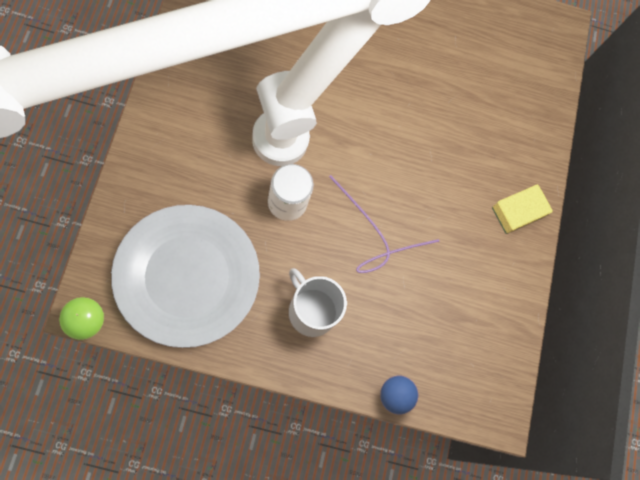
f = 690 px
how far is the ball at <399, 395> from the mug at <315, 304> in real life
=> 0.7 ft
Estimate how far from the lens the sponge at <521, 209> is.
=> 4.4 ft
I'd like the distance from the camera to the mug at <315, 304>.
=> 4.2 ft
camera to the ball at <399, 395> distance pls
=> 3.9 ft
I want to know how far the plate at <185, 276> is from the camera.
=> 4.1 ft
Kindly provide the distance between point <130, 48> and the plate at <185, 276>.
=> 1.7 ft
